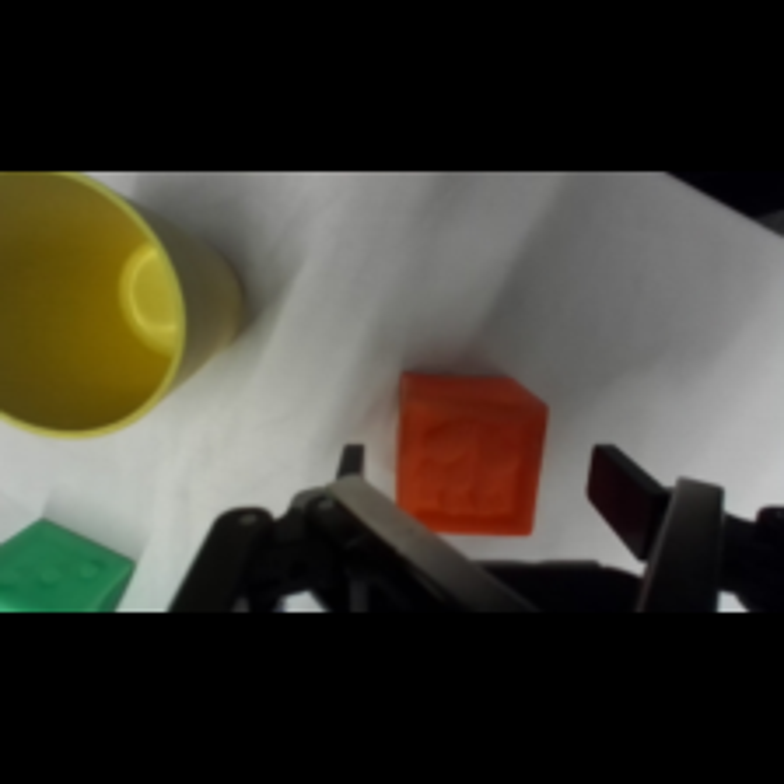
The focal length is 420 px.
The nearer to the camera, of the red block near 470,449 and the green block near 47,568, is the red block.
